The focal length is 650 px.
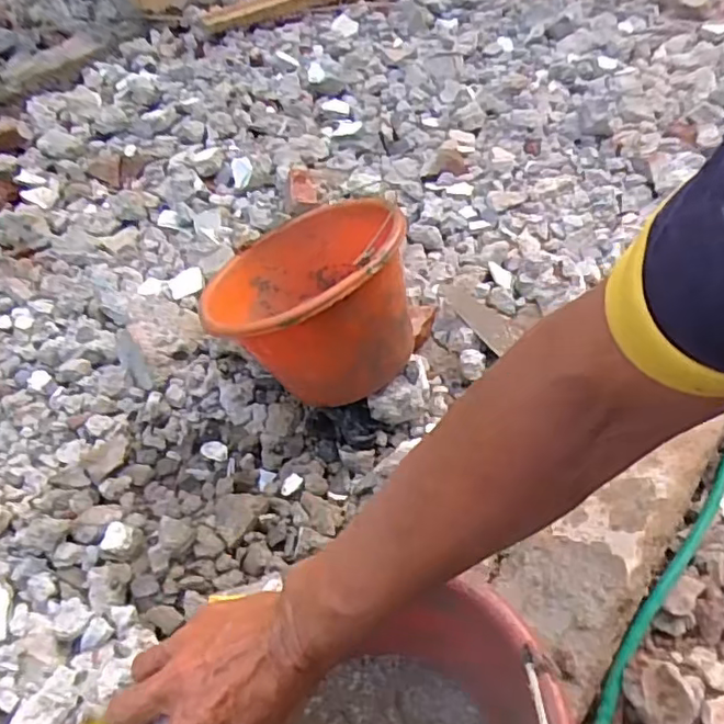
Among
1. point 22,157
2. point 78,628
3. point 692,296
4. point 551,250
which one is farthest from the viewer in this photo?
point 22,157

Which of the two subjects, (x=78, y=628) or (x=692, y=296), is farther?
(x=78, y=628)

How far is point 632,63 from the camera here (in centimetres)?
129.9

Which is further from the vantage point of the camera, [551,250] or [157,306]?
[551,250]

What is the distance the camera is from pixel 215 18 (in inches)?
51.70

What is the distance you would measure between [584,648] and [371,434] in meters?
0.290

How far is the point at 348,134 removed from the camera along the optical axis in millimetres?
1126

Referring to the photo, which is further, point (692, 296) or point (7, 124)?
point (7, 124)

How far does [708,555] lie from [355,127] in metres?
0.888

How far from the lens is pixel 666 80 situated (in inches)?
49.86

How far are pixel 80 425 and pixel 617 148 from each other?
0.951 m

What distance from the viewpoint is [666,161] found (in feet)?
3.522

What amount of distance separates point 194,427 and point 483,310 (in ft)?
1.342

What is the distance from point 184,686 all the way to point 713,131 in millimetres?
1215

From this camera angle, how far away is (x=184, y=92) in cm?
122.2

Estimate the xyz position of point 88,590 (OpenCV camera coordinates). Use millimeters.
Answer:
(-271, 227, 640)

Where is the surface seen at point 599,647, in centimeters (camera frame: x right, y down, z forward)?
(20.7, 24.9, 56.3)

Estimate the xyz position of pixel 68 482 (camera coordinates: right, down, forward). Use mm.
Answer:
(-323, 132, 712)

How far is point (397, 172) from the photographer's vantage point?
3.588ft

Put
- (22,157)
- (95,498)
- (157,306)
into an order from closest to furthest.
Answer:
(95,498), (157,306), (22,157)

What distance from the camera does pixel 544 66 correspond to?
1.279m

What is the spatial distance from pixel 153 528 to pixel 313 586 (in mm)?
382

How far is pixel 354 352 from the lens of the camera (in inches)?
27.92
